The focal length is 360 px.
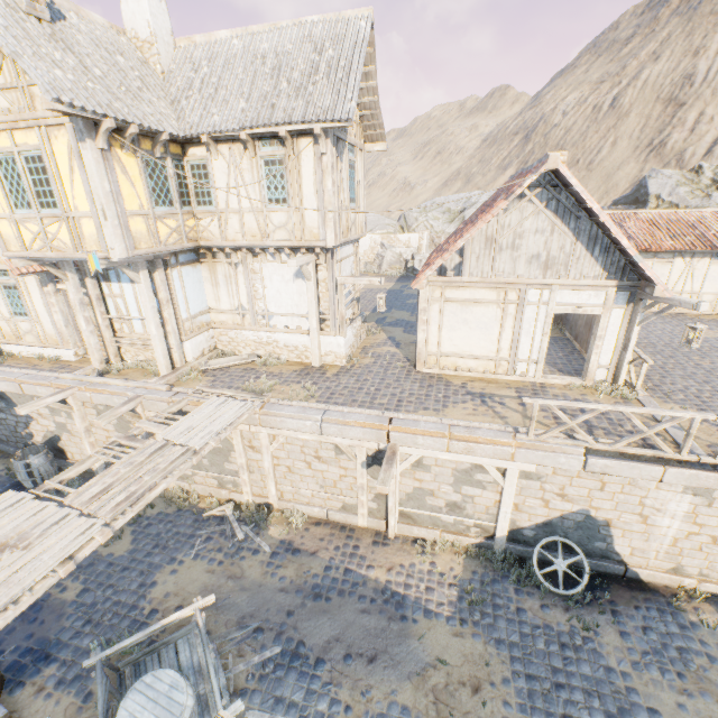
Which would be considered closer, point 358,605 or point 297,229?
point 358,605

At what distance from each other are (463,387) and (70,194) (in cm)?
1135

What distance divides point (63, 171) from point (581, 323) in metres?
16.1

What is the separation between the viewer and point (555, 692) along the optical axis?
21.8 feet

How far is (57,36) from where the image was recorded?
822cm

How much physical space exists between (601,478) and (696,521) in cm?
210

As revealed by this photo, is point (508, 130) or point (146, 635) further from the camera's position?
point (508, 130)

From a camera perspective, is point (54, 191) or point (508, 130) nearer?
point (54, 191)

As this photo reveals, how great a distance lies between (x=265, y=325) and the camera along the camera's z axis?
12.8 metres

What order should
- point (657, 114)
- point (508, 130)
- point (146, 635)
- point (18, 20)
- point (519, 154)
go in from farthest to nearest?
1. point (508, 130)
2. point (519, 154)
3. point (657, 114)
4. point (18, 20)
5. point (146, 635)

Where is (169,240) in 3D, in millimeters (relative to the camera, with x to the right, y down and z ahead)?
(-5496, -3441, 10438)

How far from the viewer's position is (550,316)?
33.4 ft

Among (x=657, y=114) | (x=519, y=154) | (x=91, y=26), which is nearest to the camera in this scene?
(x=91, y=26)

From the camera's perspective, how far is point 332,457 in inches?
379

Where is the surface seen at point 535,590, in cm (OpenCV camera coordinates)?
(413, 542, 840)

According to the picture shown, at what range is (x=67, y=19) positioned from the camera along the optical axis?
8852mm

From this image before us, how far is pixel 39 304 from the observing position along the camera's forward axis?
12898 mm

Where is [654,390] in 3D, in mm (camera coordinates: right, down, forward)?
(8511, 921, 10336)

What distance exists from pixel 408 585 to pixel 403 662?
5.29 feet

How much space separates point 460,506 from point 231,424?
20.2 feet

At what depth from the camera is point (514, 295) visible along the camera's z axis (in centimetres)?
1026

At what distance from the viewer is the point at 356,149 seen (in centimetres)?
1186

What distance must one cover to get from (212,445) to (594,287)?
34.5 ft
